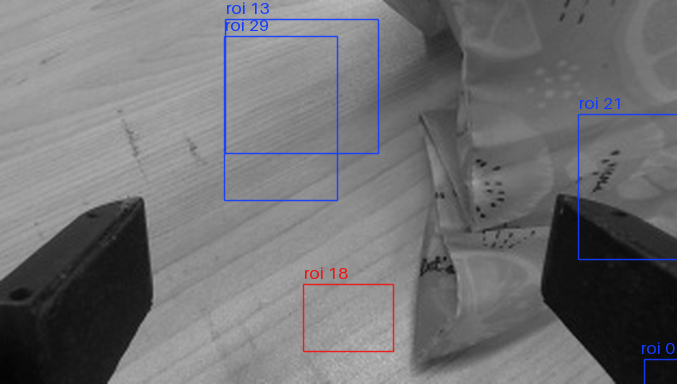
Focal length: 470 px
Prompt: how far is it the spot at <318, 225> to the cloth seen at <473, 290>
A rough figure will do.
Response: 6 centimetres

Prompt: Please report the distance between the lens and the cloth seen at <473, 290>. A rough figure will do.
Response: 13 centimetres

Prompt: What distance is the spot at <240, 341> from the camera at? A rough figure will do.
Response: 14 centimetres

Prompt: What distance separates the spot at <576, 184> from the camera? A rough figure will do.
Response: 15 centimetres

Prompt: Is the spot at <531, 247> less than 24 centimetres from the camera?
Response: Yes

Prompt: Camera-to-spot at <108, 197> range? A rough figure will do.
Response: 17 centimetres

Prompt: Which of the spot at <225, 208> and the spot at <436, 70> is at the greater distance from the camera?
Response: The spot at <436, 70>

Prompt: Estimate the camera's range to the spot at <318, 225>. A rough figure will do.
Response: 16 centimetres

